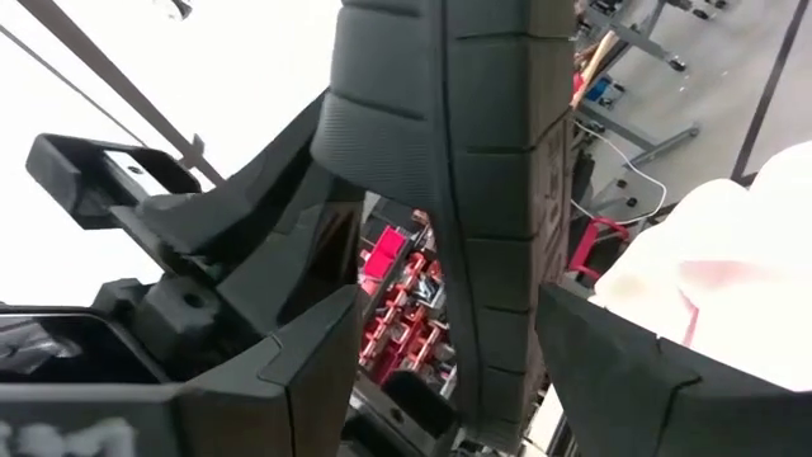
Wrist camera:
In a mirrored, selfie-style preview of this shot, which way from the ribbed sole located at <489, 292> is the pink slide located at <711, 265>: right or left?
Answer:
left
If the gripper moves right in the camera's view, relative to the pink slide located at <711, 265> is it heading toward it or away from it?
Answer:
toward it
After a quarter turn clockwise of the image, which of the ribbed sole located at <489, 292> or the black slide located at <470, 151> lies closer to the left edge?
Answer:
the ribbed sole
